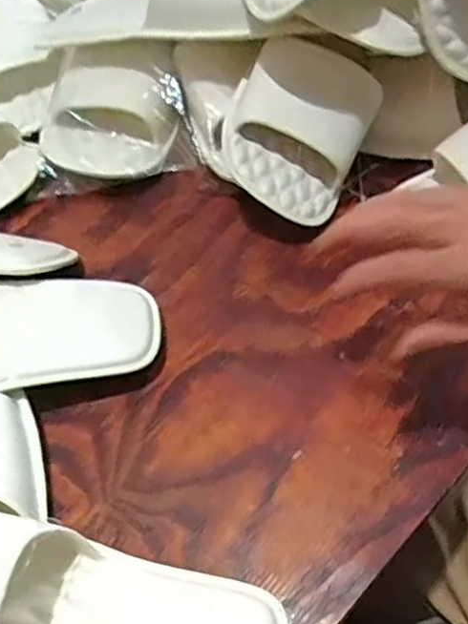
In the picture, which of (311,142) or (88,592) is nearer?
(88,592)

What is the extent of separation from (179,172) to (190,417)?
0.707 ft

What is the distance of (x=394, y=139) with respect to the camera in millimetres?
528

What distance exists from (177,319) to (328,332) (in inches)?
4.35

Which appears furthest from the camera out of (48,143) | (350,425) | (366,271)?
(48,143)

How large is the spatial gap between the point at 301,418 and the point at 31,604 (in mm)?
195

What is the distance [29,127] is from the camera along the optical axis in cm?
62.3

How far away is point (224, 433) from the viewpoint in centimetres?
42.3

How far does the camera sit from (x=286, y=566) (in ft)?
1.190

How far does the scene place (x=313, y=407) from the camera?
1.390 feet

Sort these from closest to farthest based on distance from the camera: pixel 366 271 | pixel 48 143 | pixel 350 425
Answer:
pixel 366 271 → pixel 350 425 → pixel 48 143

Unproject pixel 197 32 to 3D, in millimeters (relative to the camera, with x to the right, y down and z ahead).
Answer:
(-22, -198, 527)

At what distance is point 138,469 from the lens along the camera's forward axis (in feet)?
1.372

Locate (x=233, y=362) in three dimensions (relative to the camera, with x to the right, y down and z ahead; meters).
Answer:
(0.001, 0.038, 0.456)

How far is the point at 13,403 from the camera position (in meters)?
0.435

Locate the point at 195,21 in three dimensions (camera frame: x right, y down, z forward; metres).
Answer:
(-0.023, -0.205, 0.526)

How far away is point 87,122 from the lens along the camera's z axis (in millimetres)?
569

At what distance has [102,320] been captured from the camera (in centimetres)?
46.1

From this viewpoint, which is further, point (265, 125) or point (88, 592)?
point (265, 125)

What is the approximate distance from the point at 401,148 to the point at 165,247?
0.204 m

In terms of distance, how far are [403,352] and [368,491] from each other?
0.328 feet

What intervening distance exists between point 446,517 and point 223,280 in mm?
283

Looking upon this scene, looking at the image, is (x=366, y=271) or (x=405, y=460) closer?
(x=366, y=271)
